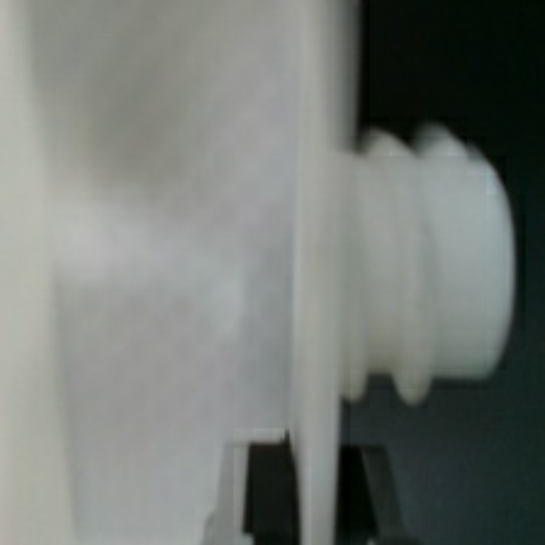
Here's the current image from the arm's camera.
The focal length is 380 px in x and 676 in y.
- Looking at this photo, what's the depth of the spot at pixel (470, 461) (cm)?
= 10.8
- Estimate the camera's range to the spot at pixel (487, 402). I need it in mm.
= 104
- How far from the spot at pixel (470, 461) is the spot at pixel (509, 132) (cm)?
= 5.1
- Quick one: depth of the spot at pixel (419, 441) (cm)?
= 10.6
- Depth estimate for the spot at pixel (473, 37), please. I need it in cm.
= 8.7
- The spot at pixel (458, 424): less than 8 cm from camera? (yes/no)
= no
